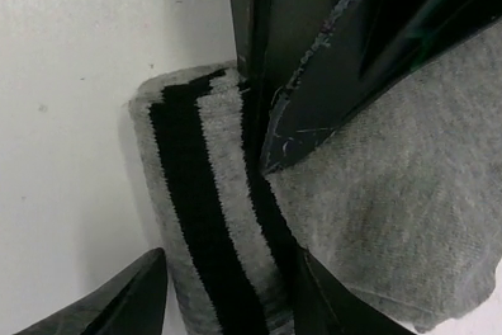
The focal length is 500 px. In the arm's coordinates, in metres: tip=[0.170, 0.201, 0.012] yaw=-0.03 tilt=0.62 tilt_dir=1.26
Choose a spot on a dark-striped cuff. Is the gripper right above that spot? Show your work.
Dark-striped cuff: at (225, 232)
Spot straight below the gripper: (227, 261)
Gap right in the picture ≈ -0.001 m
Gap up in the picture ≈ 0.012 m
Picture right, in the arm's axes = (cos(yaw), sin(yaw)) = (cos(-0.03), sin(-0.03)) = (1.000, -0.030)
Picture up, in the arm's axes = (-sin(yaw), cos(yaw)) = (0.030, 1.000)
Move = gap right × picture right + gap up × picture up = -0.001 × (1.000, -0.030) + 0.012 × (0.030, 1.000) = (-0.001, 0.012) m
New position = tip + move = (0.170, 0.201) + (-0.001, 0.012) = (0.169, 0.213) m
Distance to move = √((-0.001)² + 0.012²) = 0.012 m
Lined up (within 0.02 m)? 0.012 < 0.02, so yes
